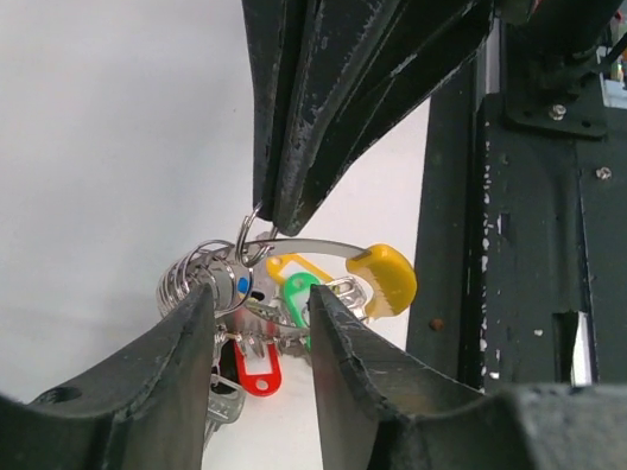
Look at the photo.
Prompt: Range to the spot at 280,218?
Response: 0.143 m

Prompt: Of the spot at 260,140 and the spot at 483,382, which has the smaller depth?
Response: the spot at 260,140

Prompt: Give the depth of the spot at 32,182 relative to the camera.
Response: 0.322 m

